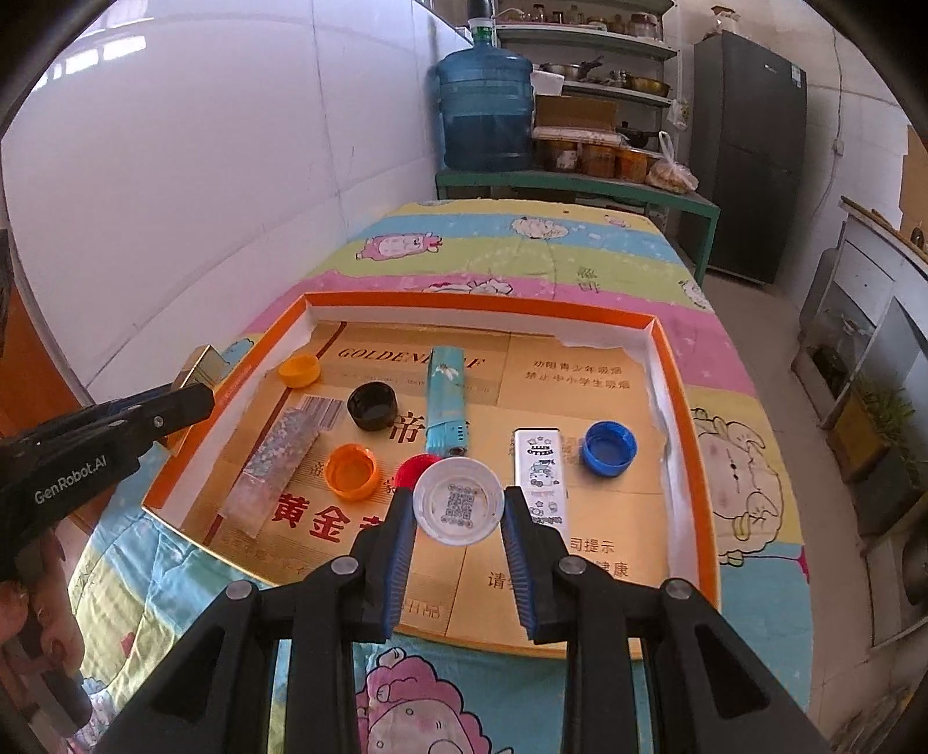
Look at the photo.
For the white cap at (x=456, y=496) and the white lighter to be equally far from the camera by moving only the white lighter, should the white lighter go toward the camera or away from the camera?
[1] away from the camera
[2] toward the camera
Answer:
[2] toward the camera
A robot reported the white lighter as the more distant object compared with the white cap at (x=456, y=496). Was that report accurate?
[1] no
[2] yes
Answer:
[2] yes
